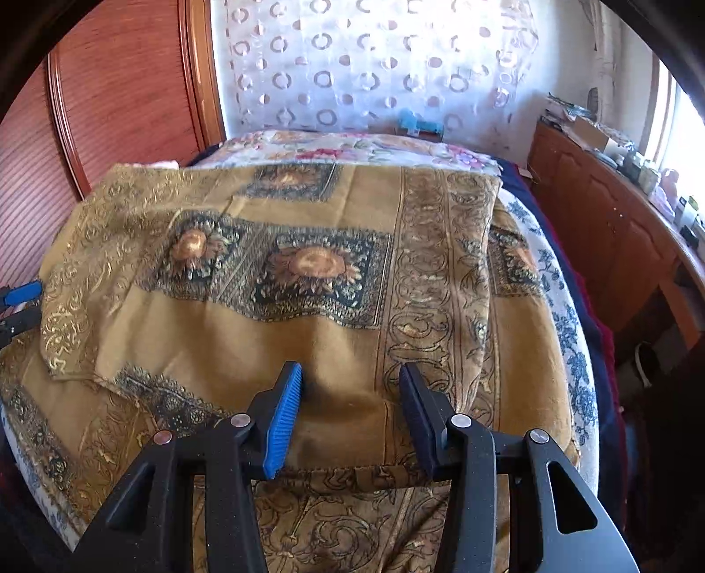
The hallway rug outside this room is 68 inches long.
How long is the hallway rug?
The hallway rug is 68 inches long.
For the spot at <517, 466> and the spot at <555, 161>, whose distance to the camera is larger?
The spot at <555, 161>.
Quick one: depth of the spot at <552, 187>? I need it in inches.
About 49.7 inches.
Depth reading at the bed @ <569, 335>? I need it in inches.
About 6.0 inches.
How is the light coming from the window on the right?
Very bright and overexposed
Tell me the distance from the viewpoint to the spot at <522, 243>. I need it in inches.
About 8.1 inches.
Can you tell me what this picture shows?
A robot gripper with black and blue fingers is in front of a bed spread with a folded gold patterned cloth, with wooden furniture on both sides and a sheer curtain behind.
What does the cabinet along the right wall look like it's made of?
Reddish-brown wood
